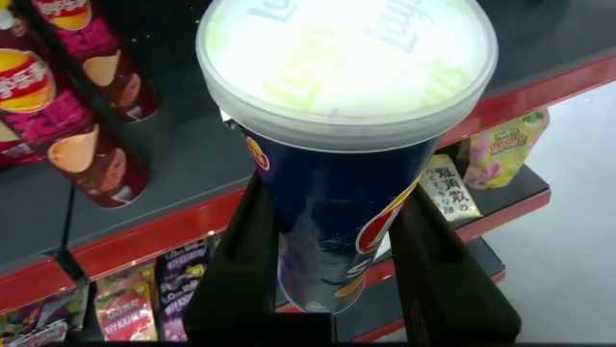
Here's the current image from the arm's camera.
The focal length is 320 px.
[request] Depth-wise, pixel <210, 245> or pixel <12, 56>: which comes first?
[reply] pixel <12, 56>
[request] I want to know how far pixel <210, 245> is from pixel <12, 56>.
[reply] 57.5 centimeters
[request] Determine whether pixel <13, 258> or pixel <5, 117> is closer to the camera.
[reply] pixel <5, 117>
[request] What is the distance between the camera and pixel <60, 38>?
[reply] 35.0 centimeters
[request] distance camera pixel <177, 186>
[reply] 35.0 centimeters
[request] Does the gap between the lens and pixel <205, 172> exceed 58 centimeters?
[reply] no
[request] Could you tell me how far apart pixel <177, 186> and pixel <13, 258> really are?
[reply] 17.7 centimeters
